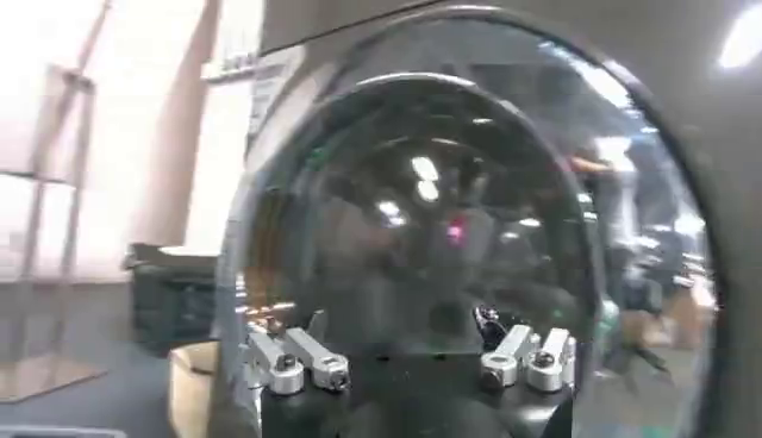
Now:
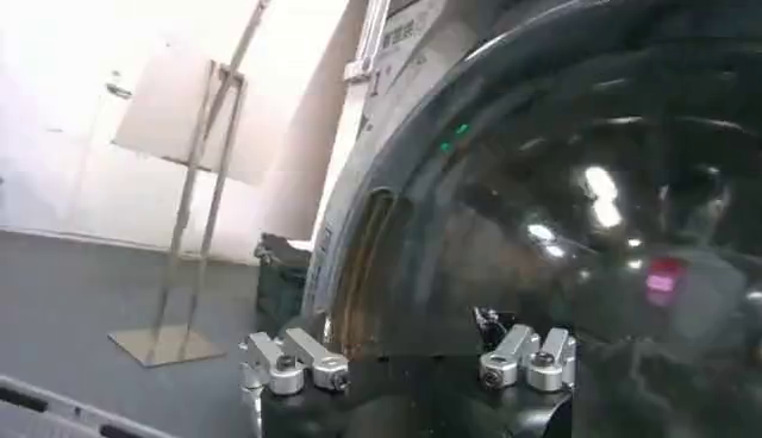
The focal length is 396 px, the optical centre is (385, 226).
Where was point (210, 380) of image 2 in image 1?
[94, 402]
